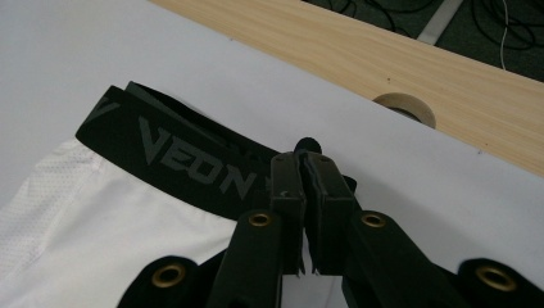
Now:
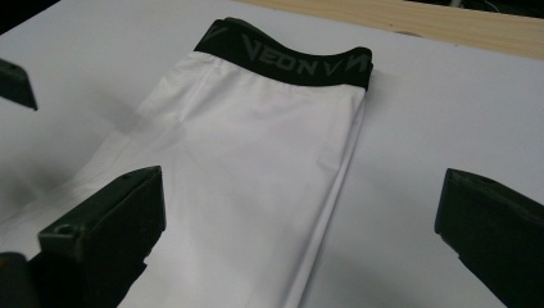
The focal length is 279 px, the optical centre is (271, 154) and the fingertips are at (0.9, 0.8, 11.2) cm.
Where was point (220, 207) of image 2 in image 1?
out of view
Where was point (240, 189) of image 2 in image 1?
out of view
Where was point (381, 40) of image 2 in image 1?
[373, 120]
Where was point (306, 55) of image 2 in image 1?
[240, 159]
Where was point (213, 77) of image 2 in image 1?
[87, 188]
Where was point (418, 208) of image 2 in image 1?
out of view
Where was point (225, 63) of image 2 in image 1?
[107, 164]
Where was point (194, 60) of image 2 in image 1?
[63, 159]
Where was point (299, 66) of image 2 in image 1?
[226, 177]
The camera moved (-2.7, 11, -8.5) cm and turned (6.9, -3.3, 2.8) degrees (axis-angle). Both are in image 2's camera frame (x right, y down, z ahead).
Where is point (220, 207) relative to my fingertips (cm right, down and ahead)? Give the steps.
Same point in image 1: out of view, so can't triangulate
Estimated depth ≈ 19.0 cm
Right of the camera = (x - centre x) × depth / focal length = (220 - 271) × 19.0 / 279 = -3.5 cm
Down from the camera = (y - centre y) × depth / focal length = (207 - 154) × 19.0 / 279 = 3.6 cm
Offset = (right, down, depth) - fingertips = (-3.5, 3.6, 19.0) - (0.9, 0.8, 11.2) = (-4.4, 2.8, 7.8) cm
Would closing now pinch that exact spot? no
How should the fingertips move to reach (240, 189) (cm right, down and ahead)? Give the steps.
Same point in image 1: out of view, so can't triangulate
Estimated depth ≈ 19.5 cm
Right of the camera = (x - centre x) × depth / focal length = (240 - 271) × 19.5 / 279 = -2.2 cm
Down from the camera = (y - centre y) × depth / focal length = (189 - 154) × 19.5 / 279 = 2.4 cm
Offset = (right, down, depth) - fingertips = (-2.2, 2.4, 19.5) - (0.9, 0.8, 11.2) = (-3.1, 1.6, 8.3) cm
Would closing now pinch that exact spot? no
